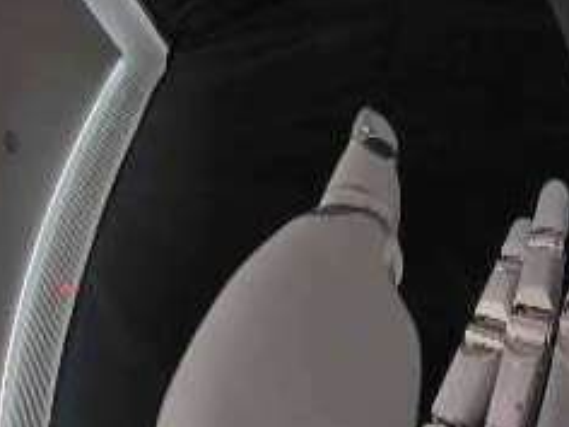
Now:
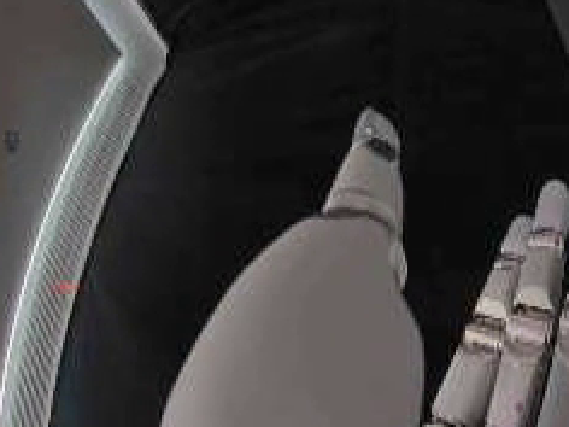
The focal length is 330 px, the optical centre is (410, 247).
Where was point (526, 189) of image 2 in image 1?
[526, 189]
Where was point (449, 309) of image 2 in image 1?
[449, 310]
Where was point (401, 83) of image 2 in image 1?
[402, 82]
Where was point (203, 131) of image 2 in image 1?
[204, 131]
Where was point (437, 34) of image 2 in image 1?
[438, 34]
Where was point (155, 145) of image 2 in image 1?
[155, 146]
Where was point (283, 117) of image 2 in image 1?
[283, 116]
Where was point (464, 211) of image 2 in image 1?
[465, 211]
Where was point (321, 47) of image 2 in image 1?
[322, 46]
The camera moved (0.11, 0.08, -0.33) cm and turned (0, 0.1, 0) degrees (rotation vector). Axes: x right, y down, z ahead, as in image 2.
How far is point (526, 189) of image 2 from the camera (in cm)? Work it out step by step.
Match in image 1: (526, 189)
Lens distortion: too large to triangulate
Estimated depth ≈ 73.7 cm
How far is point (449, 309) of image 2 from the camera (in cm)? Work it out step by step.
Match in image 1: (449, 310)
Lens distortion: too large to triangulate
Estimated depth ≈ 69.6 cm
